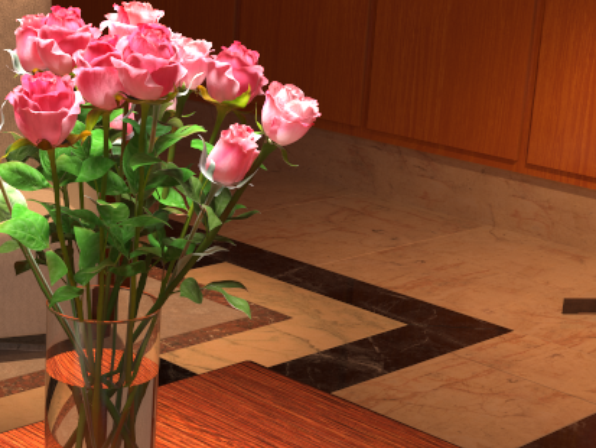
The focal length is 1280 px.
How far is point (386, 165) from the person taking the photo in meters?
5.52

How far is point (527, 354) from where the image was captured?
3723 millimetres

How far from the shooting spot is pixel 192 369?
3413mm

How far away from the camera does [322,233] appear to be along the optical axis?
16.1ft

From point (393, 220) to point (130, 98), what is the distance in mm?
4077

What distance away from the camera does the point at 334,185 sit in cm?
572

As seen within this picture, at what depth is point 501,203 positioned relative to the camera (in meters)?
5.15

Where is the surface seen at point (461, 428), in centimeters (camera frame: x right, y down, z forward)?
(40, 50, 316)

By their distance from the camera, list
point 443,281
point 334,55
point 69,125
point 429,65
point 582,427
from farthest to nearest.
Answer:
point 334,55 > point 429,65 > point 443,281 > point 582,427 > point 69,125

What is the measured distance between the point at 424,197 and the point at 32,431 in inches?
152

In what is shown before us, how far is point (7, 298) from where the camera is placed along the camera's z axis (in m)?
3.34

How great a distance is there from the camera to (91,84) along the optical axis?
114cm

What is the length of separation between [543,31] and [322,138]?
4.10ft

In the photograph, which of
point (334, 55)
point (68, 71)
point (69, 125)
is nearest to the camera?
point (69, 125)

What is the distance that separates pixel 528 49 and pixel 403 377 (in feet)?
6.20

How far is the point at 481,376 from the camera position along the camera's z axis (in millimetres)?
3523

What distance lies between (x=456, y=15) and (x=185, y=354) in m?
2.20

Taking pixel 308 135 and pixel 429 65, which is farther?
pixel 308 135

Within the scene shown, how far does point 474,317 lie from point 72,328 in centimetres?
288

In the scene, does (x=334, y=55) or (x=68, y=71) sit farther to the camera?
(x=334, y=55)

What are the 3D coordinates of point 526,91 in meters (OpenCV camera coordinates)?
(0.87, -0.50, 4.96)

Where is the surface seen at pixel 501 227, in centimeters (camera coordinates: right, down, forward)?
(81, 2, 516)
